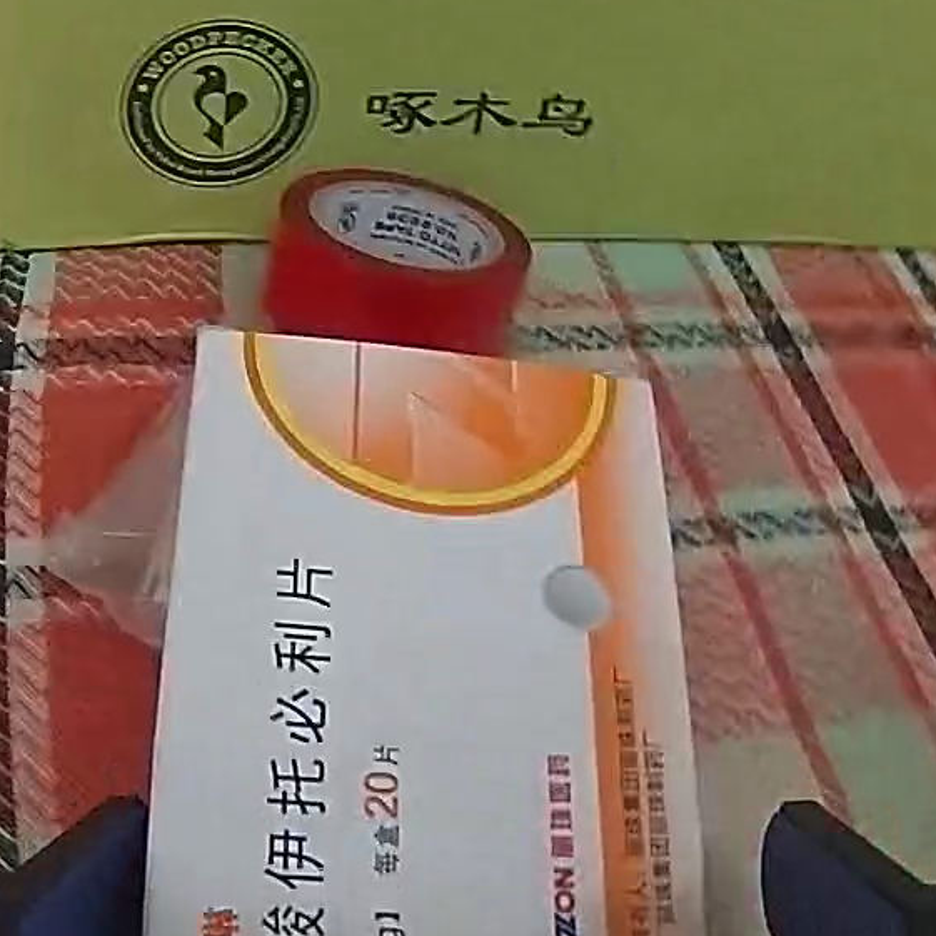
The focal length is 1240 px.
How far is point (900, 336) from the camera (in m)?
0.26
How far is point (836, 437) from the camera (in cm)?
23.5
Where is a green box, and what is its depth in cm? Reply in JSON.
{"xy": [603, 42], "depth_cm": 22.4}
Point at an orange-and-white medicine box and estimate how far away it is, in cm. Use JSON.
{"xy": [426, 931], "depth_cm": 12.7}
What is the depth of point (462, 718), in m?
0.14
